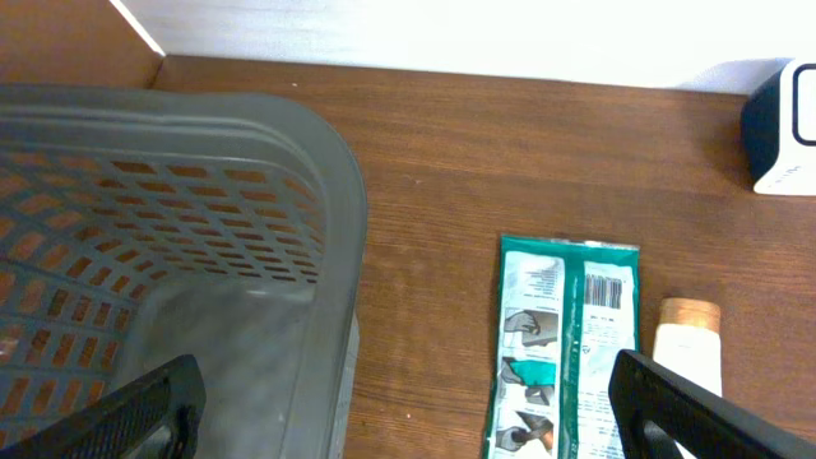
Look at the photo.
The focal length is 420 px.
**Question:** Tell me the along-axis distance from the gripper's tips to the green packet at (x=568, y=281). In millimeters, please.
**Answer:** About 288 millimeters.

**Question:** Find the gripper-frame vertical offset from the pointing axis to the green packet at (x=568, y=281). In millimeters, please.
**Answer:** Down by 161 millimeters.

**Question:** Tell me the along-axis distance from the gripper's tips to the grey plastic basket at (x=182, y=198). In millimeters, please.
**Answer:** About 178 millimeters.

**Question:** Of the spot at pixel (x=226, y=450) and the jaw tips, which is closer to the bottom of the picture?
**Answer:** The spot at pixel (x=226, y=450).

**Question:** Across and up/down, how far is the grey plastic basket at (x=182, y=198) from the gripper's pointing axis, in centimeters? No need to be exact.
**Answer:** Left by 15 centimeters; down by 3 centimeters.

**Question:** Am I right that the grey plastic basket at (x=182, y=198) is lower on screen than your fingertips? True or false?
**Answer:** False.

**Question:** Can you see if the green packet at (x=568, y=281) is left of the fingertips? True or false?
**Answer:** False.

